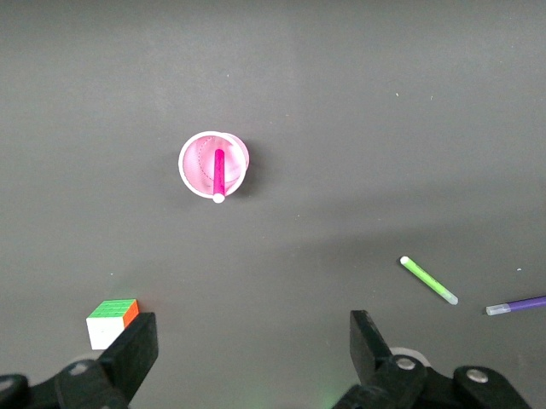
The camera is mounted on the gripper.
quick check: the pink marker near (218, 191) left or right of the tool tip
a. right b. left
b.
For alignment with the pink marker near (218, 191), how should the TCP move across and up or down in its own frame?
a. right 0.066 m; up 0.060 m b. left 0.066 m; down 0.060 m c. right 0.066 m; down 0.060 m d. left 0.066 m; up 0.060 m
d.
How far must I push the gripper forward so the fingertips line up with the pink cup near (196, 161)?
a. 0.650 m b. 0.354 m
b.
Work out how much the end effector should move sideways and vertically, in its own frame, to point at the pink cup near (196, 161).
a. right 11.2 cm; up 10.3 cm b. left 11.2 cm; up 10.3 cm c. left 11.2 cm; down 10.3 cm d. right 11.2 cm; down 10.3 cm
b.
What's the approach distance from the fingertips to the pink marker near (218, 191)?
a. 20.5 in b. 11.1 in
b.
